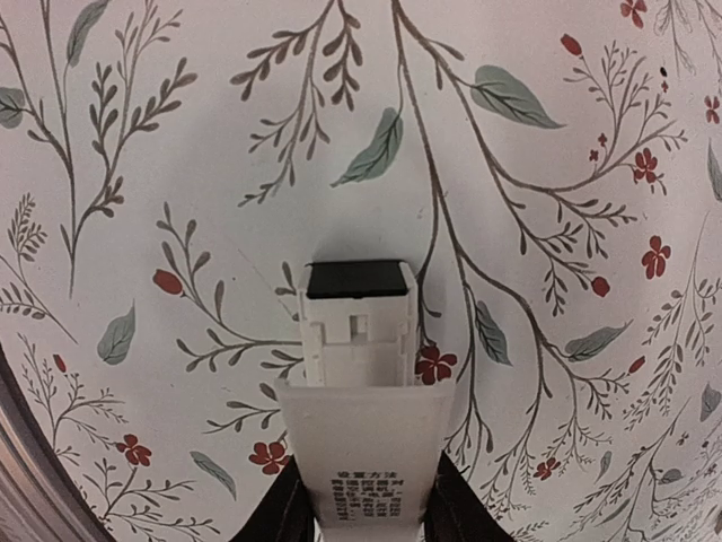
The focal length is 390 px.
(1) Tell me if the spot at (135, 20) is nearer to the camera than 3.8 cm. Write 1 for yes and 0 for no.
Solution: 0
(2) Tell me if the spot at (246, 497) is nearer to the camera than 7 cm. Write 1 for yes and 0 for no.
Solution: 0
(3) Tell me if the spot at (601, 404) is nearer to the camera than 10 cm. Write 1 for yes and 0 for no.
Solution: 0
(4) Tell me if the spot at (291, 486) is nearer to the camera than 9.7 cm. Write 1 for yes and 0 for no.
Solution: 1
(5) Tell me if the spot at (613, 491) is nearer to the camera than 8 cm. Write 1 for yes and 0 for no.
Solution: 0
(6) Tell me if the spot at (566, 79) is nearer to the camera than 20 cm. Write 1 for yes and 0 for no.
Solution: 1
